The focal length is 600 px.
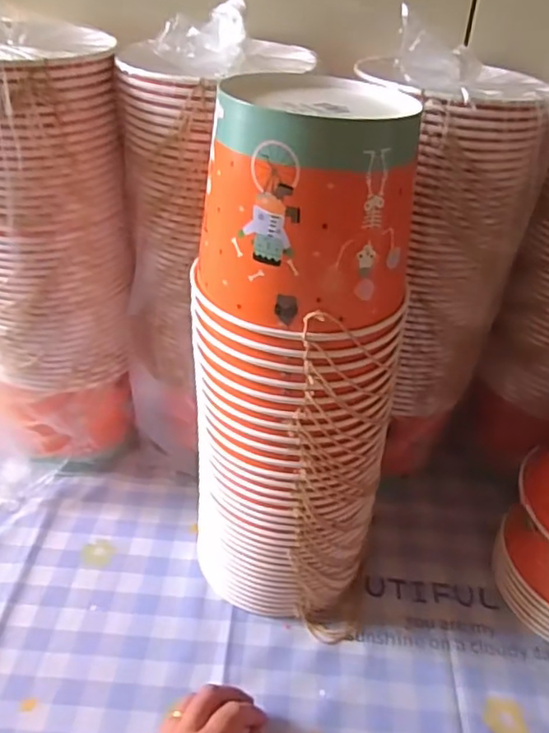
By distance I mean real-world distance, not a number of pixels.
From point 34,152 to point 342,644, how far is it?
496 millimetres

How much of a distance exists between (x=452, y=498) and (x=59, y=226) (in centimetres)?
51.9

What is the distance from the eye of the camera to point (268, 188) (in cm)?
35.2

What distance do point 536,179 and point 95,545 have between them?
1.786 ft

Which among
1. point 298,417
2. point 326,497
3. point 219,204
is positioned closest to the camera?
point 219,204

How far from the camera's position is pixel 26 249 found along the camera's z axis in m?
0.512

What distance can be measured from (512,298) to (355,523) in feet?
0.869

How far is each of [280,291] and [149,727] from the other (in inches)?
14.62

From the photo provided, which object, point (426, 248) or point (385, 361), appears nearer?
point (385, 361)

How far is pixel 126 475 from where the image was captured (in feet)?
2.324

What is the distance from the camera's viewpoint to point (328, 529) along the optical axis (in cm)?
51.0

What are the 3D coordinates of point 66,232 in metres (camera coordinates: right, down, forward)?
(-0.179, -0.116, 0.523)

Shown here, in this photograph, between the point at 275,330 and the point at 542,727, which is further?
the point at 542,727

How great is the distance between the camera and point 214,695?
0.467m

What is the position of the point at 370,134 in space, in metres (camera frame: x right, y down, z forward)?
(0.056, -0.135, 0.342)

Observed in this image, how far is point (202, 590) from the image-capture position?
596 mm

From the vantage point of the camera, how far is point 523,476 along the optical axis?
0.572 metres

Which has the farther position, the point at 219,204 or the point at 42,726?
the point at 42,726

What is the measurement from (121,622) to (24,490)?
20.4 cm

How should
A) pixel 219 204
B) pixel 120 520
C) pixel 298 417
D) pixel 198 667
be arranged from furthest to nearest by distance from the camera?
pixel 120 520, pixel 198 667, pixel 298 417, pixel 219 204

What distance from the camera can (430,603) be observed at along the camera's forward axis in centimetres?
59.8

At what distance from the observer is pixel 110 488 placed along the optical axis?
693 millimetres

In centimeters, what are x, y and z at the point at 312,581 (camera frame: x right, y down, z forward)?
(3.5, 19.1, 54.5)
